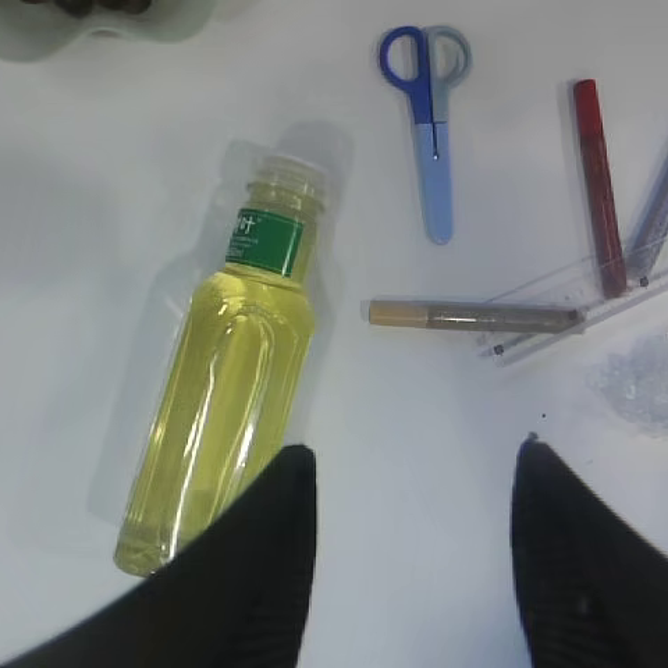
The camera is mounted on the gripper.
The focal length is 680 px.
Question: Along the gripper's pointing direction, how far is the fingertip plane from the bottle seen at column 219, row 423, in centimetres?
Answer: 16.8

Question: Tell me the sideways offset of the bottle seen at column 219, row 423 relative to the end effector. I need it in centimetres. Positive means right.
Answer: -8.7

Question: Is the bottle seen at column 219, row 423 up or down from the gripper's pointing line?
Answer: down

